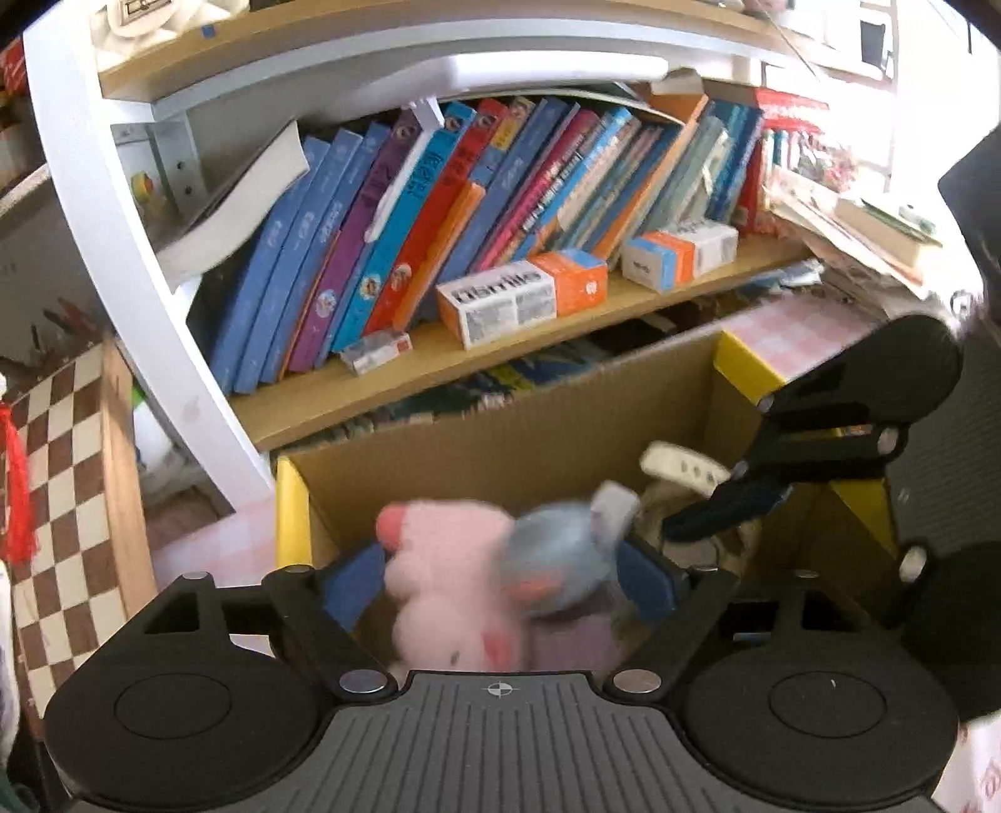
Measure longest side of the cardboard box at pixel (485,306). Roughly is fine. It comes to about 0.10 m.
I'm trying to figure out if the cardboard box at pixel (485,306) or the pink plush toy is closer to the camera. Which? The pink plush toy.
